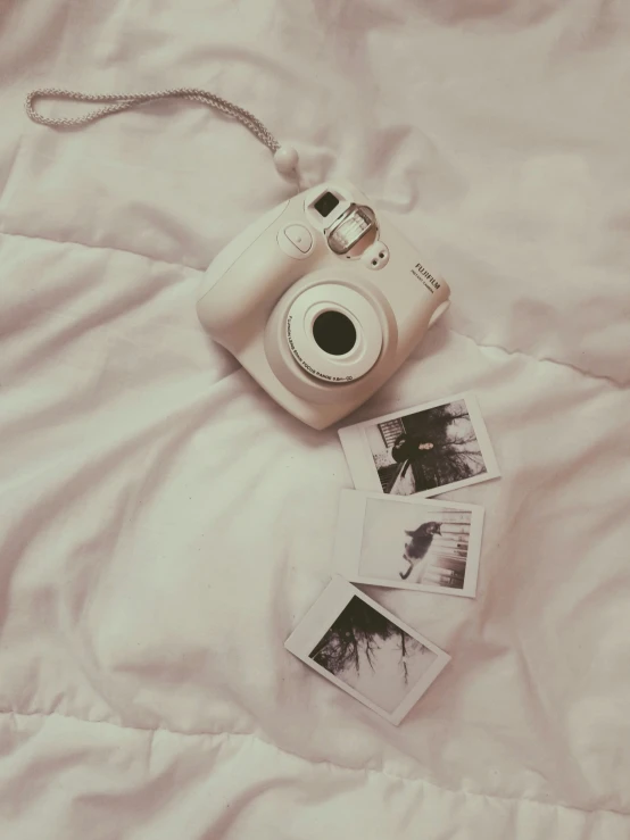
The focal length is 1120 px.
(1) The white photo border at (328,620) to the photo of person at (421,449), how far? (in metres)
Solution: 0.110 m
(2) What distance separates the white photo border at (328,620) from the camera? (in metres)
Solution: 0.613 m
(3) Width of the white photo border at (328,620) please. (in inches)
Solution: 1.9 in
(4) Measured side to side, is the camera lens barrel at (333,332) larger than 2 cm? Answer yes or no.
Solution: Yes
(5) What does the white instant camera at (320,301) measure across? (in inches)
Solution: 4.7 in
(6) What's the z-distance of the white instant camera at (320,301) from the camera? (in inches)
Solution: 24.0 in
